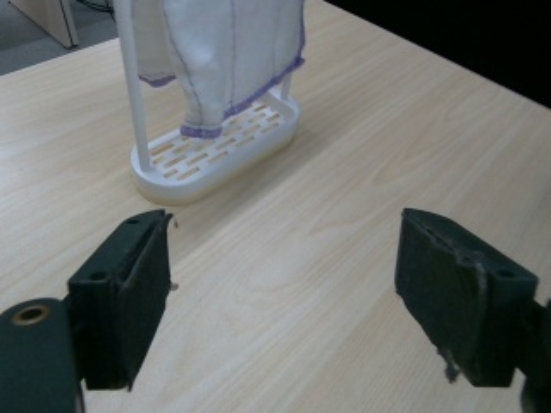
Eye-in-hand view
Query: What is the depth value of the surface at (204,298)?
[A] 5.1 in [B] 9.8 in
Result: [B]
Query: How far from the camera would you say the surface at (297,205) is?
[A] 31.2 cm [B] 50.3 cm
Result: [A]
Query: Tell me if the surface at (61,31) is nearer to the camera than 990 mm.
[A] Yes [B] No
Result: [B]
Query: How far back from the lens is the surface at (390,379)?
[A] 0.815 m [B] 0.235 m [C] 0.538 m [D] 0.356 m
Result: [B]
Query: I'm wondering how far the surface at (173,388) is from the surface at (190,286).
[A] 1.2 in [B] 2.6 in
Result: [B]
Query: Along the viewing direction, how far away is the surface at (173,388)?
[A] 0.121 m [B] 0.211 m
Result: [B]
